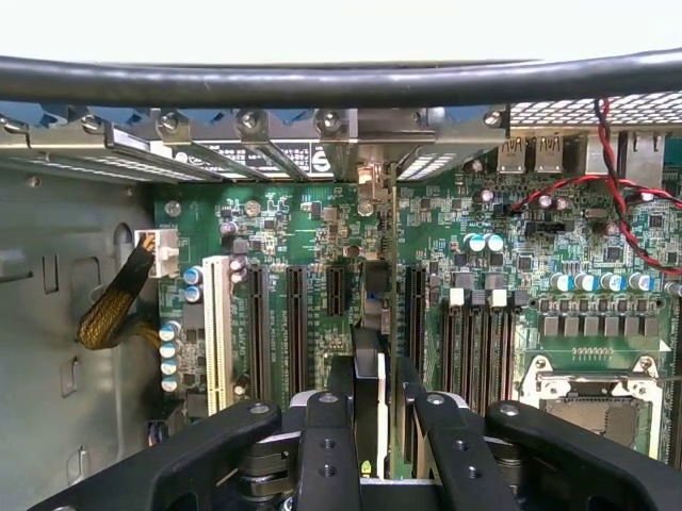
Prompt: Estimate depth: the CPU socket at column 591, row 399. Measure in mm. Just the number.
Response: 220

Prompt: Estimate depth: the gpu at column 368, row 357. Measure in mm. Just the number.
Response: 141

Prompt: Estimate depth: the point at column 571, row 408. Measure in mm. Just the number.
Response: 220

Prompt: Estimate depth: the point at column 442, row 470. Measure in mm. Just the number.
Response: 78

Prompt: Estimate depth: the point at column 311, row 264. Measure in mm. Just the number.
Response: 219

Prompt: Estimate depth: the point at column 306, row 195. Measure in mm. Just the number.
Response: 217

